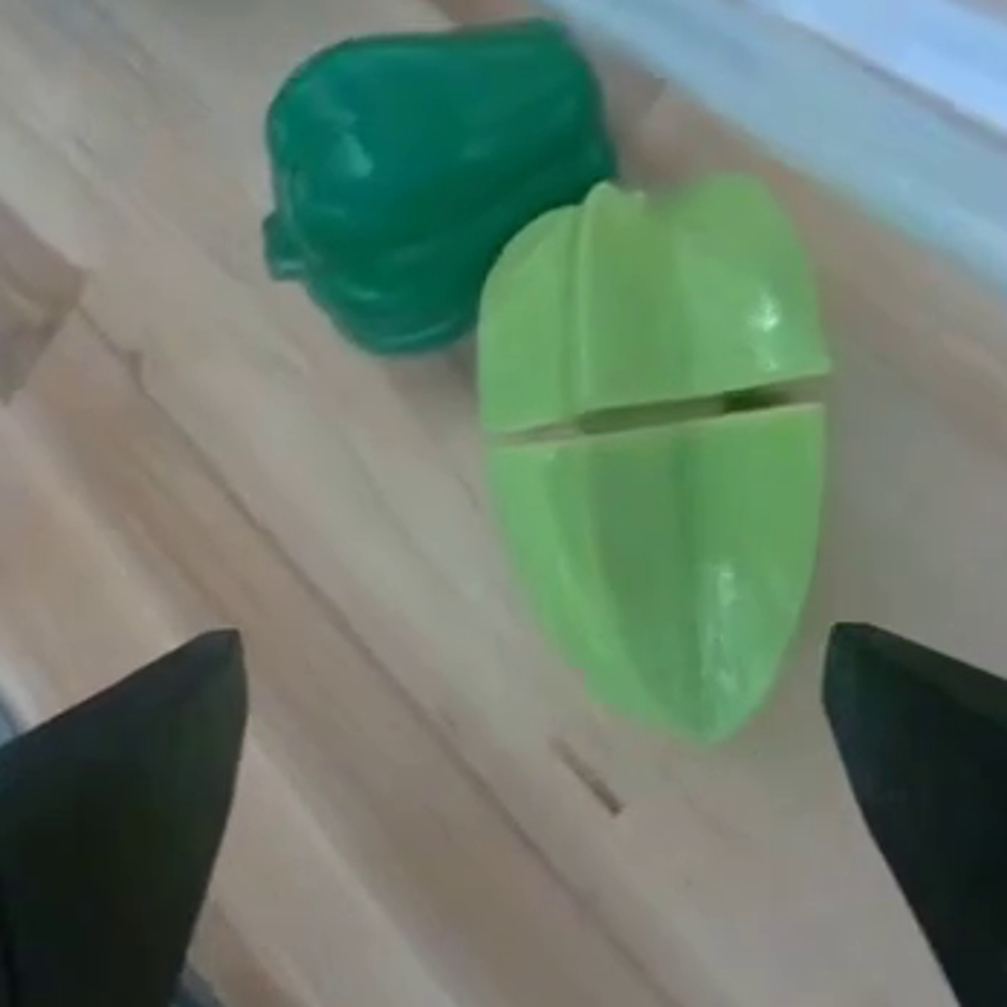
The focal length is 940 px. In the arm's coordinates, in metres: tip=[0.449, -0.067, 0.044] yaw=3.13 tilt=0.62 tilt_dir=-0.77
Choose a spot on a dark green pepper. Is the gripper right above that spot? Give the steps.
Dark green pepper: at (432, 175)
Where the gripper would land: (594, 643)
Error right in the picture ~ -0.022 m
Error up in the picture ~ 0.066 m
Picture right, in the arm's axes = (cos(yaw), sin(yaw)) = (cos(3.13), sin(3.13)) = (-1.000, 0.012)
Picture up, in the arm's axes = (-sin(yaw), cos(yaw)) = (-0.012, -1.000)
Move = error right * picture right + error up * picture up = -0.022 * (-1.000, 0.012) + 0.066 * (-0.012, -1.000) = (0.021, -0.066) m
Target = tip + move = (0.449, -0.067) + (0.021, -0.066) = (0.470, -0.133) m
Length of the move = sqrt(0.021**2 + (-0.066)**2) = 0.069 m
Lined up (within 0.02 m)? 0.069 >= 0.02, so no
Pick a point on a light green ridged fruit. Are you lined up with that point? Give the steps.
Light green ridged fruit: at (661, 481)
Where the gripper would land: (594, 643)
Error right in the picture ~ 0.010 m
Error up in the picture ~ 0.021 m
Picture right, in the arm's axes = (cos(yaw), sin(yaw)) = (cos(3.13), sin(3.13)) = (-1.000, 0.012)
Picture up, in the arm's axes = (-sin(yaw), cos(yaw)) = (-0.012, -1.000)
Move = error right * picture right + error up * picture up = 0.010 * (-1.000, 0.012) + 0.021 * (-0.012, -1.000) = (-0.010, -0.021) m
Target = tip + move = (0.449, -0.067) + (-0.010, -0.021) = (0.439, -0.088) m
Length of the move = sqrt((-0.010)**2 + (-0.021)**2) = 0.023 m
Lined up (within 0.02 m)? 0.023 >= 0.02, so no
